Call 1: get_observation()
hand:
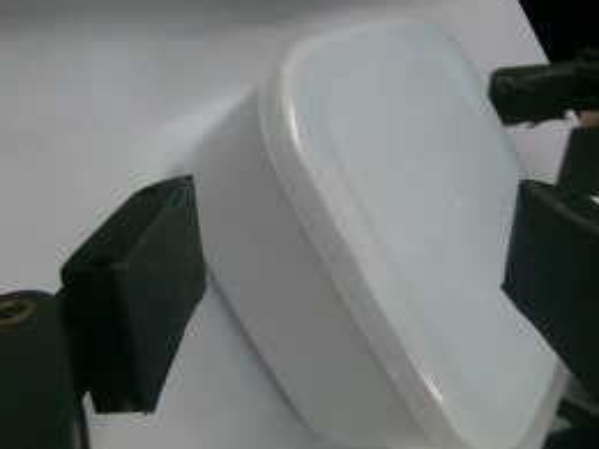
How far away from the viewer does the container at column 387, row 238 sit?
~12.1 centimeters

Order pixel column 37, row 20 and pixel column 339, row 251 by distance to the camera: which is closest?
pixel column 339, row 251

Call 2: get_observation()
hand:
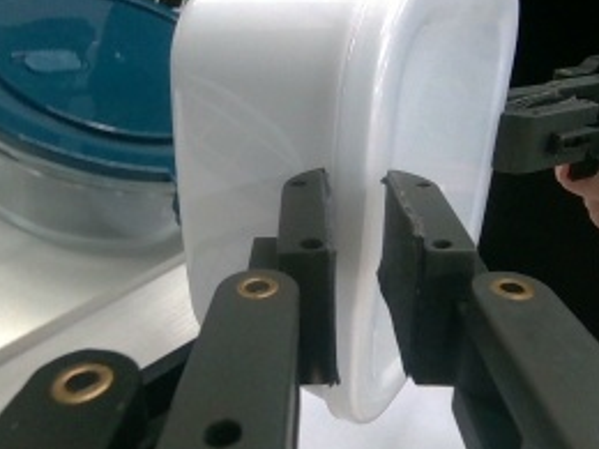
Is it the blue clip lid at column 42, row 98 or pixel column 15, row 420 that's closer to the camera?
pixel column 15, row 420

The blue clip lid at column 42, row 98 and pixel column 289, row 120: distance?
~12.2 centimeters

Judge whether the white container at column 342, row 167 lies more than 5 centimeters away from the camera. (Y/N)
Y

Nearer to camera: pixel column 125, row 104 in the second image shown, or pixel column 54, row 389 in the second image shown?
pixel column 54, row 389 in the second image shown

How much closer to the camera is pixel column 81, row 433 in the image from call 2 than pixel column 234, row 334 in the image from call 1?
10.8 centimeters

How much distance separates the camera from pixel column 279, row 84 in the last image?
~13.0 centimeters

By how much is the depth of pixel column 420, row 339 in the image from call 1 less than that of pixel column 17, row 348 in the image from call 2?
8.2 centimeters

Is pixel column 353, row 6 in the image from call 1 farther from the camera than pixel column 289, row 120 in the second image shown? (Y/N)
Y

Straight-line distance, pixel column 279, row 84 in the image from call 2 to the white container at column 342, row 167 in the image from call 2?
~2.9 centimeters

